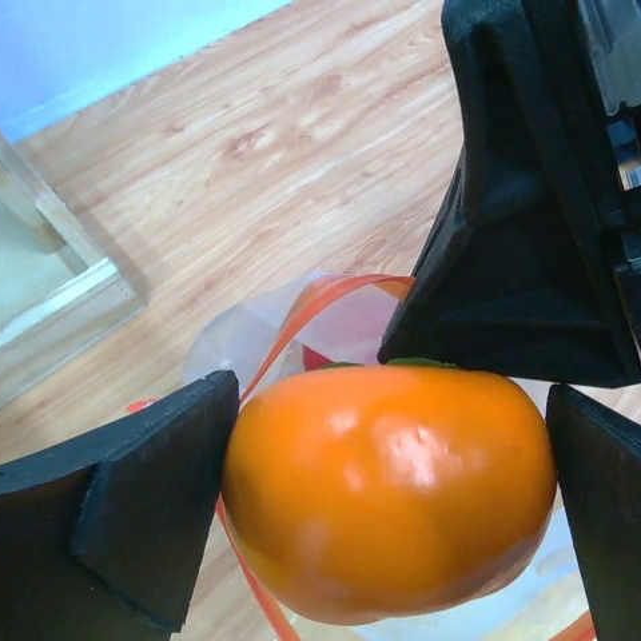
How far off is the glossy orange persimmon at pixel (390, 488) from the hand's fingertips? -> 4.7 centimeters
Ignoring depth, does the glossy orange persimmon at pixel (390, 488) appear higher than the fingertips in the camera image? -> no
